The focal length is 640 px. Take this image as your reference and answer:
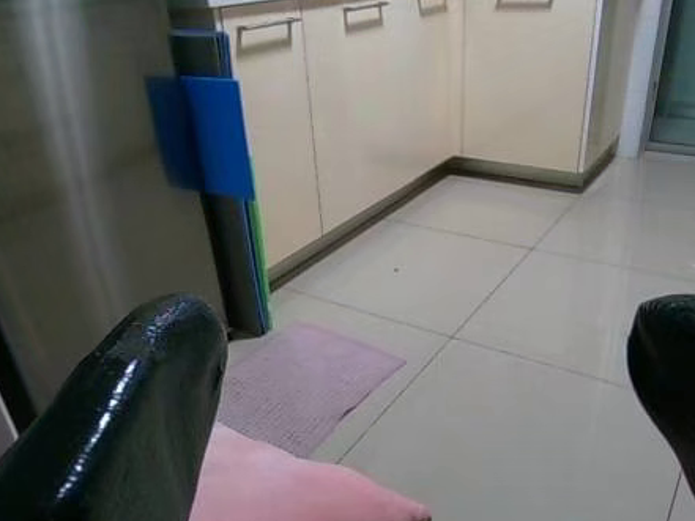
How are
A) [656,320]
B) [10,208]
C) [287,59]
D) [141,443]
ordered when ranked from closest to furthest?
1. [141,443]
2. [656,320]
3. [10,208]
4. [287,59]

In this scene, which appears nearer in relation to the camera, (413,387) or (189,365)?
(189,365)

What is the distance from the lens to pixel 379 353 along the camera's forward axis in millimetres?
1377

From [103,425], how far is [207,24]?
1.361m

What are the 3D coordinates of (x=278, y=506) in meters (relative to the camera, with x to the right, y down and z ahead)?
(-0.054, 0.192, 0.501)

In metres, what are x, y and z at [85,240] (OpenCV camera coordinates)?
(-0.464, -0.035, 1.169)

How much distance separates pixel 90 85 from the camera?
1.123m

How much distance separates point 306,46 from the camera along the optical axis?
5.083 feet

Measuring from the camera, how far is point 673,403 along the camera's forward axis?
0.088 metres

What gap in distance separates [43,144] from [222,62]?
15.41 inches

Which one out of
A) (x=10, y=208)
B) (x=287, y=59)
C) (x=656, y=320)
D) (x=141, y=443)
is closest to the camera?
(x=141, y=443)

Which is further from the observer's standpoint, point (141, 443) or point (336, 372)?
point (336, 372)

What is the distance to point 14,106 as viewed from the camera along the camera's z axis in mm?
1029

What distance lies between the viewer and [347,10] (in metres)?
1.644

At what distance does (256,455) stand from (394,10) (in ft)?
4.983

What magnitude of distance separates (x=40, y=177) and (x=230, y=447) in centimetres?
70.4

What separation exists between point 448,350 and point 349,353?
0.700 ft

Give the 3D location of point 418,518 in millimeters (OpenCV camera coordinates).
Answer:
(60, 219, 537)

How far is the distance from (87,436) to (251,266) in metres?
1.367

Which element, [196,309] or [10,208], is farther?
[10,208]

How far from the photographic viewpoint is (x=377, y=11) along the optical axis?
1.739 metres

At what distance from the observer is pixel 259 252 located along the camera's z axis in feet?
4.676

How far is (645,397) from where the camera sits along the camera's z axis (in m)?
0.098
